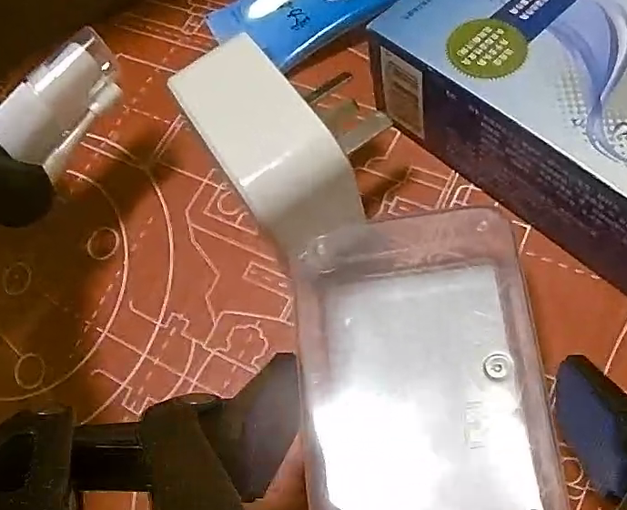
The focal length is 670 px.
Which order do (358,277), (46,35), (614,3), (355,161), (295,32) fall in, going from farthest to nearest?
(46,35), (295,32), (355,161), (614,3), (358,277)

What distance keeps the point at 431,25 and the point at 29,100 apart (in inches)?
4.55

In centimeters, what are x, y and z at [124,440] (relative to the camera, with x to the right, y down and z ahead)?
(-2.8, 2.7, 9.3)

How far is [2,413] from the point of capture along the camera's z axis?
0.196 metres

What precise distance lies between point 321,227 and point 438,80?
0.165 feet

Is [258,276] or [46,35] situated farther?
[46,35]

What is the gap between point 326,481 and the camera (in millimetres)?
123

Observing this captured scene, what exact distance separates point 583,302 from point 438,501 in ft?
0.283

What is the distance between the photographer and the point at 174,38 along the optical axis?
248 mm

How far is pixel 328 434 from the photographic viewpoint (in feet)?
0.418

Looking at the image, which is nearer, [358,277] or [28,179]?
[358,277]

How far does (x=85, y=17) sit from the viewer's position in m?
0.255

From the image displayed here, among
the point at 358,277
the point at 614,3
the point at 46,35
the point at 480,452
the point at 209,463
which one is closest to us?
the point at 209,463

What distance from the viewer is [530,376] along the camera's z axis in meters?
0.124

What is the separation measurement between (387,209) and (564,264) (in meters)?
0.055

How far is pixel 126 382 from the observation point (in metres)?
0.194

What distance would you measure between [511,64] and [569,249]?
55mm

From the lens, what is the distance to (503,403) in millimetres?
123

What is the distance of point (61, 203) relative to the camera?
8.84 inches

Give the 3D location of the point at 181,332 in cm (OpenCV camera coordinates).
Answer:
(-3.9, 2.3, 19.7)

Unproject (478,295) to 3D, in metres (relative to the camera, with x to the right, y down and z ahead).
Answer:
(0.033, 0.008, 0.133)

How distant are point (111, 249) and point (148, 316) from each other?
0.028 m
